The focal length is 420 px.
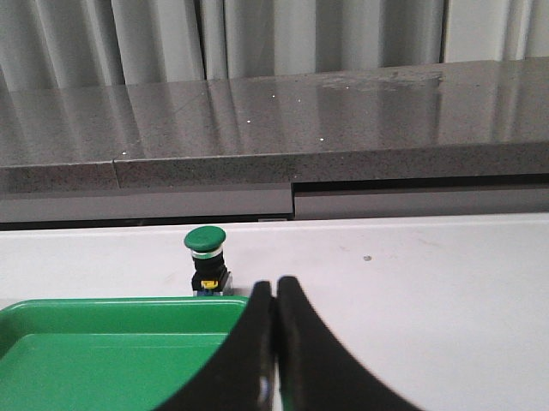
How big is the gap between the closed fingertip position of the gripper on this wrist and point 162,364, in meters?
0.277

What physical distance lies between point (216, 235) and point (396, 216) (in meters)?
0.271

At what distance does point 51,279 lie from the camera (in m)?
0.486

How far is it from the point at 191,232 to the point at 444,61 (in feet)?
2.824

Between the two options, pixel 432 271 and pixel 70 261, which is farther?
pixel 70 261

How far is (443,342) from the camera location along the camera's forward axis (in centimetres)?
35.3

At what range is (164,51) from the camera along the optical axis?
1022mm

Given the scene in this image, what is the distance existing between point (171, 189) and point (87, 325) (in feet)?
0.700

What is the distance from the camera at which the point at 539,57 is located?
3.219 feet

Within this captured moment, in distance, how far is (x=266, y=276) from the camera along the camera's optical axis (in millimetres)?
456

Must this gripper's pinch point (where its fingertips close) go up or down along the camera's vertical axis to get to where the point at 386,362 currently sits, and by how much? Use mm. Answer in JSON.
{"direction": "down", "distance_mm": 101}

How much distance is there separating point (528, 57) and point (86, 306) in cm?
104.7

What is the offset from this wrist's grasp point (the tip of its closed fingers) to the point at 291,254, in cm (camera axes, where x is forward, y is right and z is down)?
(37.5, 2.0, 3.7)

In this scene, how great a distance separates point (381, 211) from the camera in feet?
1.817

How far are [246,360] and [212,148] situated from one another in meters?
0.502

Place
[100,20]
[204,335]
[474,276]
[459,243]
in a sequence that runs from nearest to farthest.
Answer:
[204,335] → [474,276] → [459,243] → [100,20]

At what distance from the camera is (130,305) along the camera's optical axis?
1.270 feet

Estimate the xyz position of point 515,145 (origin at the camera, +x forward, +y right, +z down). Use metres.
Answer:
(0.487, 0.278, -0.058)

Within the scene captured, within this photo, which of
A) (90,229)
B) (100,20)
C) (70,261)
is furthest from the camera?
(100,20)

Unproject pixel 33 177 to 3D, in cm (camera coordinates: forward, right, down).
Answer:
(55.5, -31.0, -2.3)

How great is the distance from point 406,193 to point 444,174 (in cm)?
5.2

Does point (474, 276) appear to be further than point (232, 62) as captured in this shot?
No

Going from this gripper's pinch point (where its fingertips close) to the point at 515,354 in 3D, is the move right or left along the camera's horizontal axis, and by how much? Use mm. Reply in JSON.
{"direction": "right", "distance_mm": 189}

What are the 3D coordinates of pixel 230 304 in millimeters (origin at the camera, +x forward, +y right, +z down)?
(378, -37, 97)

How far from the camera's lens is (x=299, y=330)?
3.34 inches

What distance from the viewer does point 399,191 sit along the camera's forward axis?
54.0 cm

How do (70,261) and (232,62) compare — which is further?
(232,62)
